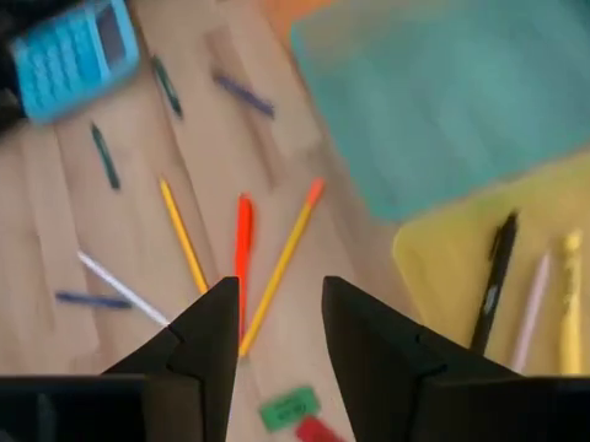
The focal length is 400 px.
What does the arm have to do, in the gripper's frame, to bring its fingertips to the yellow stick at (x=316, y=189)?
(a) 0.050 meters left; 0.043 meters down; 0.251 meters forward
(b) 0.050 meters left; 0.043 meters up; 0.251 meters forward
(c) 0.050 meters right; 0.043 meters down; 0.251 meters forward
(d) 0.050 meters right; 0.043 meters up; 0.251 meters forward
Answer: (c) 0.050 meters right; 0.043 meters down; 0.251 meters forward
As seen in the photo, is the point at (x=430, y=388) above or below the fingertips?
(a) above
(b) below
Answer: (b) below
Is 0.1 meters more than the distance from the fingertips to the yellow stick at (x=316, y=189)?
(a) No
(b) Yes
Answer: (a) No
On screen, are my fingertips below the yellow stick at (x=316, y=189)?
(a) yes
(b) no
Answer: (a) yes
